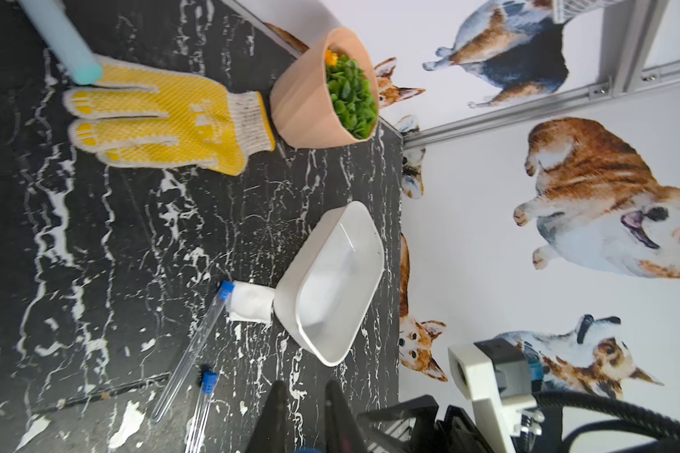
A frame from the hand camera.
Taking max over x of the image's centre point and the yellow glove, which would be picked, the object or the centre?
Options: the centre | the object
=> the centre
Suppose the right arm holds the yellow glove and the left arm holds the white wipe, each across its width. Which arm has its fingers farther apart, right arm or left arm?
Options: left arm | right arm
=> right arm
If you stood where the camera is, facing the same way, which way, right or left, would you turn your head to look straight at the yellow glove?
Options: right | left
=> left
